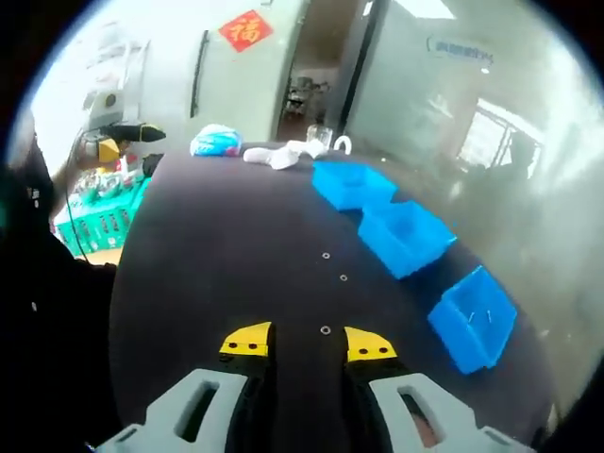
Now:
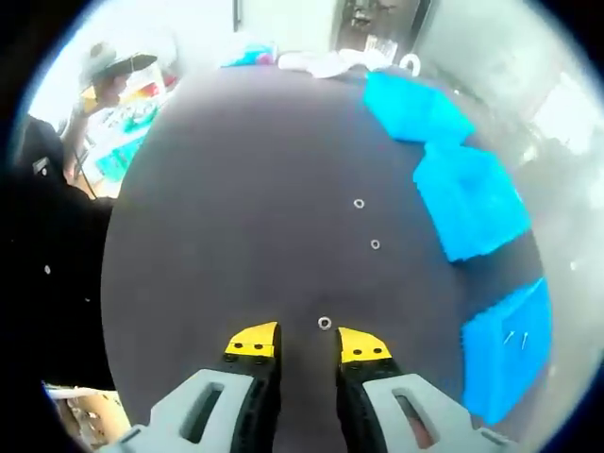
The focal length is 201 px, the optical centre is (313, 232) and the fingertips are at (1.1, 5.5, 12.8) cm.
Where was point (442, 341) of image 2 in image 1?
[411, 333]
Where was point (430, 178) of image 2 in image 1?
[370, 230]
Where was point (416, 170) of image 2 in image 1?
[359, 228]
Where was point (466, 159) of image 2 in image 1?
[395, 211]
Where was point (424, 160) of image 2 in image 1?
[363, 220]
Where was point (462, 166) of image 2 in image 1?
[393, 216]
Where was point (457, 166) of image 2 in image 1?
[389, 217]
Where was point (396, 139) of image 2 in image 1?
[341, 210]
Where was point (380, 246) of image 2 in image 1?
[347, 279]
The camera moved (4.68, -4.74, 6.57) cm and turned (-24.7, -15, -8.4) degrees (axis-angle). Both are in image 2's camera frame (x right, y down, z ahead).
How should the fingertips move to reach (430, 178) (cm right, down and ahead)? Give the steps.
In image 1: (370, 230)
Lens distortion: too large to triangulate
Depth by eye ≈ 17.4 cm
Right of the camera ≈ 12.0 cm
Down from the camera ≈ -5.5 cm
Offset = (right, down, depth) - fingertips = (12.0, -5.5, 17.4) - (1.1, 5.5, 12.8) = (10.9, -11.0, 4.6) cm
Is that point where the fingertips would close? no
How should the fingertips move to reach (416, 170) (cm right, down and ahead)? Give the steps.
In image 1: (359, 228)
Lens distortion: too large to triangulate
Depth by eye ≈ 19.5 cm
Right of the camera ≈ 11.6 cm
Down from the camera ≈ -7.0 cm
Offset = (right, down, depth) - fingertips = (11.6, -7.0, 19.5) - (1.1, 5.5, 12.8) = (10.5, -12.5, 6.7) cm
Is that point where the fingertips would close? no
